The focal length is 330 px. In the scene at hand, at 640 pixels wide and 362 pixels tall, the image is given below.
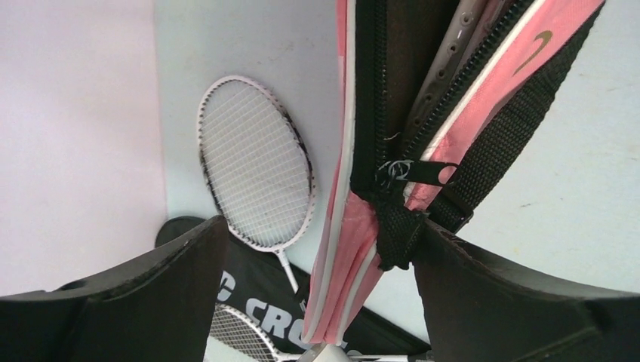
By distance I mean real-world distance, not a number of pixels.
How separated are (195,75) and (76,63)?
0.148m

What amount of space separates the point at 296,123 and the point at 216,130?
0.481 feet

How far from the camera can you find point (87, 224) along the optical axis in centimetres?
49.5

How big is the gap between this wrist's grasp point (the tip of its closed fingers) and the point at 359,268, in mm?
29

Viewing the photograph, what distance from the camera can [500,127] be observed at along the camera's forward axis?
0.394ft

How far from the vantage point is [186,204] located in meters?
0.557

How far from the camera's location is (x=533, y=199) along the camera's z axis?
0.270 m

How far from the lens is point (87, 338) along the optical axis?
60 millimetres

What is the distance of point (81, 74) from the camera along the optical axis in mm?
435

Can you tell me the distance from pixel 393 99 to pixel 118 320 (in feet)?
0.315

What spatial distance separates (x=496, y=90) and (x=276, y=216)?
36.4 cm

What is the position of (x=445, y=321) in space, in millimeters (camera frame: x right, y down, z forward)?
(41, 46, 105)

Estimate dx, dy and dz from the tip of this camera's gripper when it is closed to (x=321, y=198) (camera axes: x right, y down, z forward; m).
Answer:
(0.001, 0.002, 0.245)

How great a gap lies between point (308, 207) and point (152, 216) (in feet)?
1.137

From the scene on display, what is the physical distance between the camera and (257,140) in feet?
1.400

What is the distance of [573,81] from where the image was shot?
237 millimetres

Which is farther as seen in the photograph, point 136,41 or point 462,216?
point 136,41

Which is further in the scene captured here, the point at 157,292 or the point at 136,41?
the point at 136,41

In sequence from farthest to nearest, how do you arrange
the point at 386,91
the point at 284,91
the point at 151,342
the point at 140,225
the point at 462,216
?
the point at 140,225, the point at 284,91, the point at 462,216, the point at 386,91, the point at 151,342

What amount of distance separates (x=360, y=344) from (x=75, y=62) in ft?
1.715

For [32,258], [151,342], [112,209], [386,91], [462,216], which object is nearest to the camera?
[151,342]

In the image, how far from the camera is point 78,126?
0.449 m

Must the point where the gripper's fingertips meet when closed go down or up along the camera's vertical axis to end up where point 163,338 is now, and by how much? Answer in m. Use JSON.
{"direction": "down", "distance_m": 0.025}

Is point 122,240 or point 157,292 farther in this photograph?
point 122,240

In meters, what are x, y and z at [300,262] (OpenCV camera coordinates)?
(-0.029, 0.109, 0.440)

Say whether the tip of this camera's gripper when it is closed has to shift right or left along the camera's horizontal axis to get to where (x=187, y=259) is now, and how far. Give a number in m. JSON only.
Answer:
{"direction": "left", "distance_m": 0.041}

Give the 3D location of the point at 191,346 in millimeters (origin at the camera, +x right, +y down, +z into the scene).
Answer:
(-43, 54, 106)
